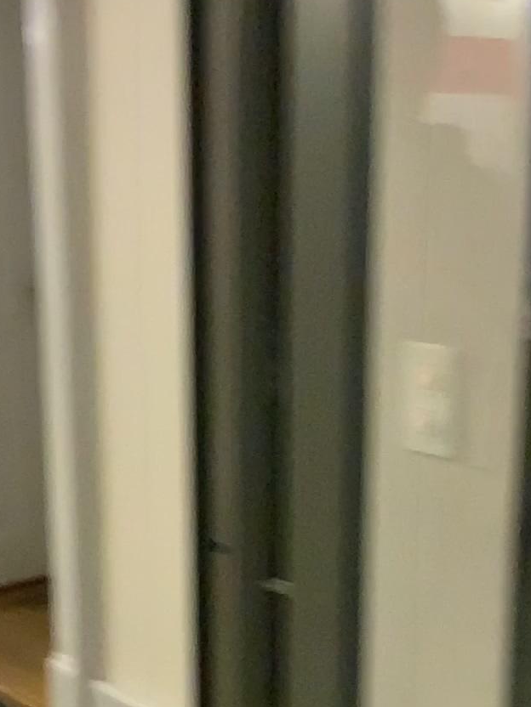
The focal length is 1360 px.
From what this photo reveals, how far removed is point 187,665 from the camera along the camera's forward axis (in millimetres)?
2954

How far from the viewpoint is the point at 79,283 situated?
316cm

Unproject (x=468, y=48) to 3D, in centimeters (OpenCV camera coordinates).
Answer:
(16, -24, 110)

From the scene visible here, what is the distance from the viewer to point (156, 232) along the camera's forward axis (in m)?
2.98

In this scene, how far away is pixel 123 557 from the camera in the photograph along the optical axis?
3.21 metres

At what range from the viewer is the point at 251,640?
4.41 feet

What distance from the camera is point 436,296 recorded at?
1.15 m

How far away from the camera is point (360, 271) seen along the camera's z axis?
1121 millimetres

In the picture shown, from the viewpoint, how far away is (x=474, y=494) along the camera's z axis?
115 centimetres

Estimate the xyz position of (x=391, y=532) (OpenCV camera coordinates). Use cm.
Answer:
(11, 15, 117)

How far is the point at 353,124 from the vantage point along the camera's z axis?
111cm
